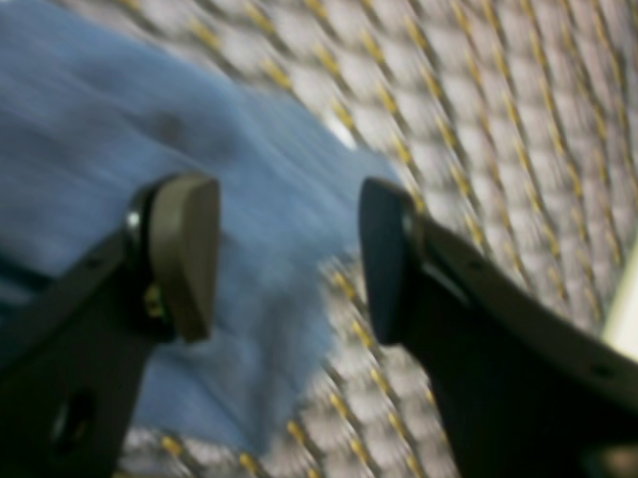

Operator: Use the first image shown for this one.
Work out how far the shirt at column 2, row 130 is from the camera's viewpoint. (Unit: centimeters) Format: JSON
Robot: {"answer_cm": 14.3}
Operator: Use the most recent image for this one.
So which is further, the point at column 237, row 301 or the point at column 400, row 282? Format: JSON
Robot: {"answer": "point at column 237, row 301"}
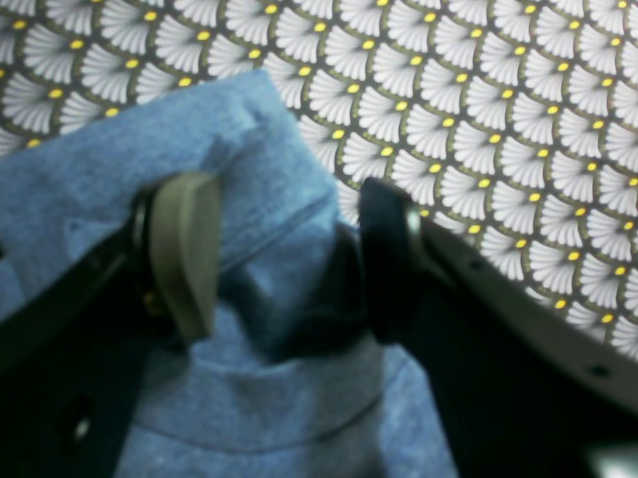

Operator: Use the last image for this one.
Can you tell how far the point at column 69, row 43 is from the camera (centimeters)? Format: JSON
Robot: {"answer_cm": 18.1}
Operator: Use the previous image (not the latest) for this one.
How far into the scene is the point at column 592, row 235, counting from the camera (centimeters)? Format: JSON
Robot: {"answer_cm": 26.9}
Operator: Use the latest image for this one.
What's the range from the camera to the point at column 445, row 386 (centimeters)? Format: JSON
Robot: {"answer_cm": 8.2}
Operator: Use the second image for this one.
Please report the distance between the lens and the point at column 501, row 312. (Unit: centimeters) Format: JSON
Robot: {"answer_cm": 6.7}
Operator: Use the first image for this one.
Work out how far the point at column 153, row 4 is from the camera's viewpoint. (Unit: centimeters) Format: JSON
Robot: {"answer_cm": 16.1}
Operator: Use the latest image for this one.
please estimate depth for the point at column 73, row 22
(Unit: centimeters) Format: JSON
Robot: {"answer_cm": 18.2}
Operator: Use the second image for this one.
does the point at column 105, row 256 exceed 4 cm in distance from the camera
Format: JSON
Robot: {"answer": true}
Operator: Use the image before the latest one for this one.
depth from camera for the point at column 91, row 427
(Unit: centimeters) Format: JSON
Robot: {"answer_cm": 7.0}
